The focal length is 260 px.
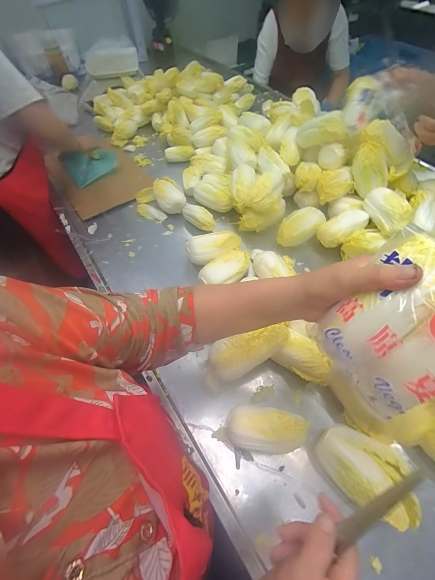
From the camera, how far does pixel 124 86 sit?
45.15 inches

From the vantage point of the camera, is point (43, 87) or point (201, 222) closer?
point (201, 222)

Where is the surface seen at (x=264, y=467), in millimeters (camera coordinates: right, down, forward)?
(81, 306, 447)

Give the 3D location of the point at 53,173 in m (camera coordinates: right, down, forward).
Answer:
(-0.603, -0.430, 0.956)

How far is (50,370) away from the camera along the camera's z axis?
0.19 metres

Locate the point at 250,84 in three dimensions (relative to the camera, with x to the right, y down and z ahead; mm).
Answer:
(151, -934, 1184)

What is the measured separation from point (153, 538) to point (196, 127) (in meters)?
1.08

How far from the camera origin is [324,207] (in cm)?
81.3

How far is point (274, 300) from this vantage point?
28.9cm

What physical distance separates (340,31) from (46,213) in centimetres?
144.6

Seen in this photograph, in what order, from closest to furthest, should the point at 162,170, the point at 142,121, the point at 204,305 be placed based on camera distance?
the point at 204,305, the point at 162,170, the point at 142,121

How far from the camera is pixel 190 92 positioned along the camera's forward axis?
106.5cm

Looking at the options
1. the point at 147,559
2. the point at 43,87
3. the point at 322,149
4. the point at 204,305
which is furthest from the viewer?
the point at 43,87

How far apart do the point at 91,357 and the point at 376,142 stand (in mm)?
786

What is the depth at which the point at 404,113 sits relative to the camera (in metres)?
0.69

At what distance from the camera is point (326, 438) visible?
0.43m

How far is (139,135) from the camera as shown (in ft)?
3.42

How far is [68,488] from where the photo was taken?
6.92 inches

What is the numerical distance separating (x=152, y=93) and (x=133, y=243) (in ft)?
2.56

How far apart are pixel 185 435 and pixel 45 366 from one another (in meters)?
0.34

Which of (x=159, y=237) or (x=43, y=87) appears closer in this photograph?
(x=159, y=237)

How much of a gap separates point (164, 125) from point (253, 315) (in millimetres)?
1000

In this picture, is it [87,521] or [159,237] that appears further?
[159,237]
